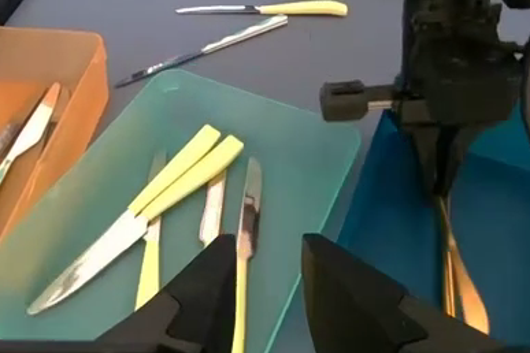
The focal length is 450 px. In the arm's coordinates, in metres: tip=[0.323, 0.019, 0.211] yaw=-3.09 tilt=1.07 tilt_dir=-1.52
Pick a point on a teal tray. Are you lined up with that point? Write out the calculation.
Teal tray: at (323, 148)
Where the gripper would land if lowered straight down: below the image
Gap right in the image ≈ 0.081 m
Gap up in the image ≈ 0.231 m
Image right, in the arm's axes = (cos(yaw), sin(yaw)) = (cos(-3.09), sin(-3.09)) = (-0.999, -0.052)
Image up, in the arm's axes = (-sin(yaw), cos(yaw)) = (0.052, -0.999)
Move = gap right · image right + gap up · image up = 0.081 · (-0.999, -0.052) + 0.231 · (0.052, -0.999) = (-0.069, -0.235) m
Goal = tip + move = (0.323, 0.019) + (-0.069, -0.235) = (0.254, -0.216) m
Distance to move = √((-0.069)² + (-0.235)²) = 0.245 m
Lined up (within 0.02 m)? 0.245 ≥ 0.02, so no
